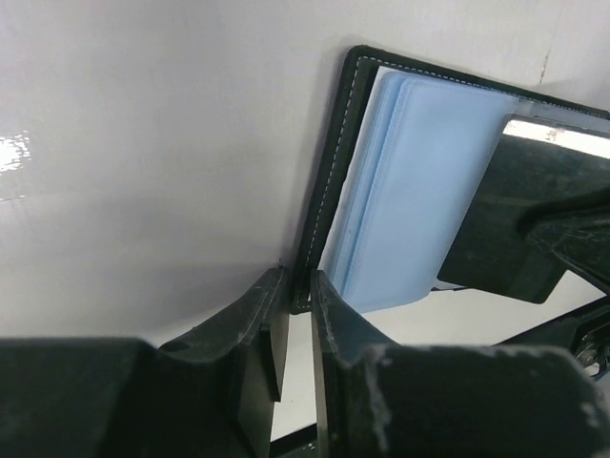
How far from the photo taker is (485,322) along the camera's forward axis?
0.814ft

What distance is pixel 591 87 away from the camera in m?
0.173

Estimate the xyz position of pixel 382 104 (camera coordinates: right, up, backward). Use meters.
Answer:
(0.024, 0.041, -0.120)

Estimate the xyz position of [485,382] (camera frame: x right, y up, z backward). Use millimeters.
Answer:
(15, -13, -32)

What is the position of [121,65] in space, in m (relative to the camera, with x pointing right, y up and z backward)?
(-0.047, 0.042, -0.093)

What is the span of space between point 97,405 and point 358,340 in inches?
2.15

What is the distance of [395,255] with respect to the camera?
0.158 meters

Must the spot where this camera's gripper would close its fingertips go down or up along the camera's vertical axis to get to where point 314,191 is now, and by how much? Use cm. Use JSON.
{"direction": "up", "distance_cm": 3.1}

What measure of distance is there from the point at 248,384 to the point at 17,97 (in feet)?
0.281

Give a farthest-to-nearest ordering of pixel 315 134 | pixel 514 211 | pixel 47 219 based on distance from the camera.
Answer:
pixel 514 211, pixel 315 134, pixel 47 219

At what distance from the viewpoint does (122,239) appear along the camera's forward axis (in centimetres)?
11.6

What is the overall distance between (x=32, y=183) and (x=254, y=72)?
6.7 centimetres

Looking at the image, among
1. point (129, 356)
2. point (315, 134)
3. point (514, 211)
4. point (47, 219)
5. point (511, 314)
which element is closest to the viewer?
point (129, 356)

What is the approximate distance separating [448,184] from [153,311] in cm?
12.2

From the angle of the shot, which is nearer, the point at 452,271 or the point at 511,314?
the point at 452,271

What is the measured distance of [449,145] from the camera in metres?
0.138

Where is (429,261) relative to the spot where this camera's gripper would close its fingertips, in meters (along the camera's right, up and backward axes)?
(0.059, 0.003, -0.020)

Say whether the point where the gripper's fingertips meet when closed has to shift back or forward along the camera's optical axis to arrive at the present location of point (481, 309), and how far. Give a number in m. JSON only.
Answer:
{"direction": "forward", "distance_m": 0.087}

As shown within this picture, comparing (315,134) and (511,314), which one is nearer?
(315,134)

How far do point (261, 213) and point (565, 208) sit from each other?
0.130 metres

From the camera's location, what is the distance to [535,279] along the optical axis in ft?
0.585

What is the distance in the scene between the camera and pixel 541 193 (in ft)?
0.517

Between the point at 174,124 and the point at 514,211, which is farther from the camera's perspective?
the point at 514,211

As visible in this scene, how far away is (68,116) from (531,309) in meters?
0.295

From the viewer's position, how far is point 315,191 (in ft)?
0.435

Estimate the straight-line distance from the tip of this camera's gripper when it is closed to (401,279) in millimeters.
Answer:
50

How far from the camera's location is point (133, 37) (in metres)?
0.091
